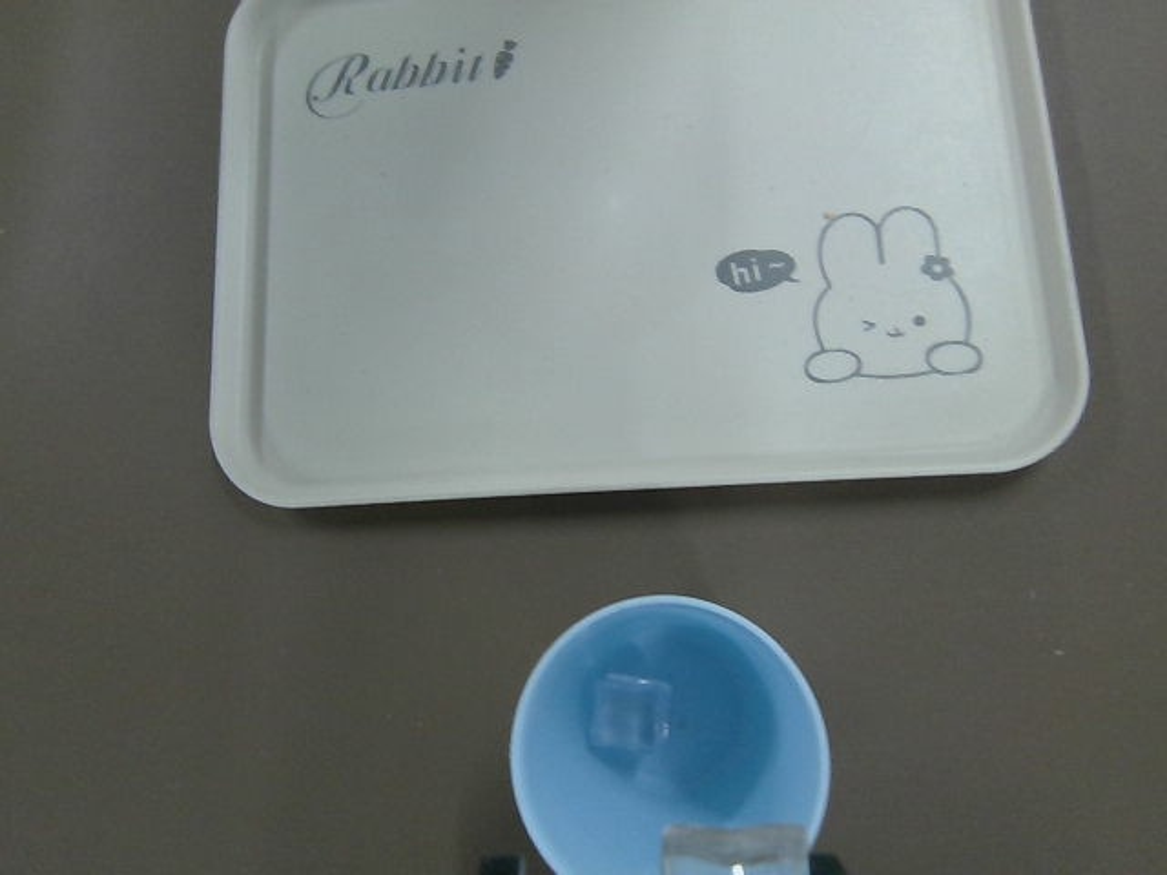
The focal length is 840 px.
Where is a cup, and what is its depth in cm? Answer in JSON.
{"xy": [739, 739], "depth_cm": 26.5}
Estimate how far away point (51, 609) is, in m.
0.318
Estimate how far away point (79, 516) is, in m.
0.324
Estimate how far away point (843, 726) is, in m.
0.277
